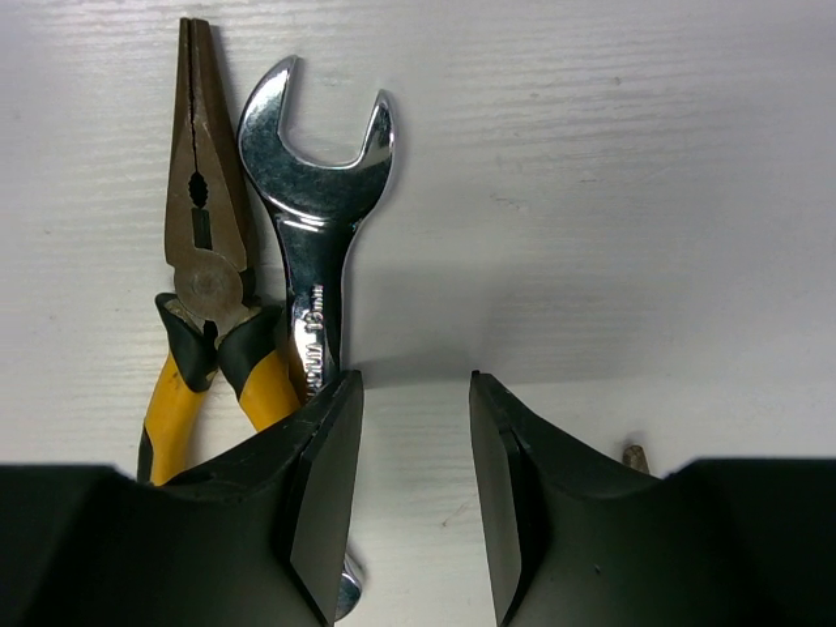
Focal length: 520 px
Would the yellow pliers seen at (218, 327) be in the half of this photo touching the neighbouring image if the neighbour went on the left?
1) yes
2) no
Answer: 1
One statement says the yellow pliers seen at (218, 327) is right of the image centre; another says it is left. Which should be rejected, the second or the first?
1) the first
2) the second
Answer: 1
